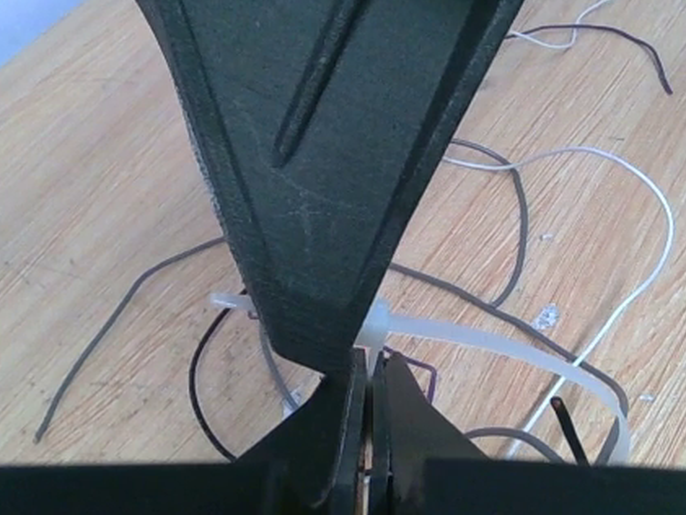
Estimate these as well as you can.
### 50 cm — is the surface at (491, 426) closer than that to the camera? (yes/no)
Yes

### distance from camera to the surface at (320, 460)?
8.1 cm

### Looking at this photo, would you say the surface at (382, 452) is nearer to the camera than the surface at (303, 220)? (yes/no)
Yes

